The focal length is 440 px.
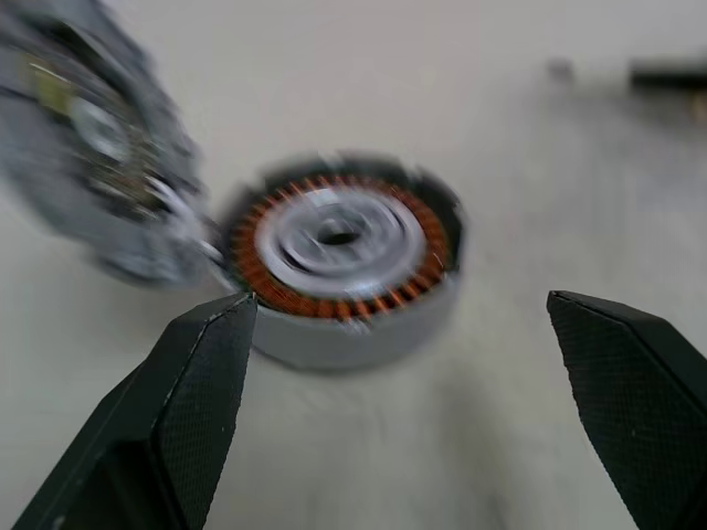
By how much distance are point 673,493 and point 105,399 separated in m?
0.08

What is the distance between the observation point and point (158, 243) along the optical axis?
0.357 ft

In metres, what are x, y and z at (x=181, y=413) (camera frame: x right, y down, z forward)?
(-0.025, 0.021, 0.063)

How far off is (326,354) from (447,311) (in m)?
0.04

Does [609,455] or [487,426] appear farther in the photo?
[487,426]

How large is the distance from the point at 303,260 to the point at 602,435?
0.323ft

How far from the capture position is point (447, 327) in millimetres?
148

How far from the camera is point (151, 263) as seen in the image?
0.343 feet

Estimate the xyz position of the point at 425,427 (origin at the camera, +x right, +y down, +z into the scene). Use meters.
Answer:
(0.020, 0.045, 0.124)

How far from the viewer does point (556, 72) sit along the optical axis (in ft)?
0.98

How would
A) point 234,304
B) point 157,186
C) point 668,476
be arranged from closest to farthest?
point 668,476 < point 234,304 < point 157,186

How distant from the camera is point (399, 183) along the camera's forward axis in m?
0.18

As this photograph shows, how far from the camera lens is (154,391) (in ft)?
0.20

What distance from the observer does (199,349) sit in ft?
0.23

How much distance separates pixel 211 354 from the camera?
7.4 centimetres

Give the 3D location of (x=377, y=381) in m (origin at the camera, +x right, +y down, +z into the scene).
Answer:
(0.007, 0.034, 0.136)

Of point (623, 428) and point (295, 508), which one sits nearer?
point (623, 428)

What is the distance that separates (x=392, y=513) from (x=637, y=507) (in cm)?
5.7

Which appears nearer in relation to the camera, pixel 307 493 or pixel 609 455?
pixel 609 455

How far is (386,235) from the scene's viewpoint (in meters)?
0.16

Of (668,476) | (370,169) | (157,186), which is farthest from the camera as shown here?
(370,169)

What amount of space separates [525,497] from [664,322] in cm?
6.0

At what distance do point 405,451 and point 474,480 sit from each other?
0.062 feet
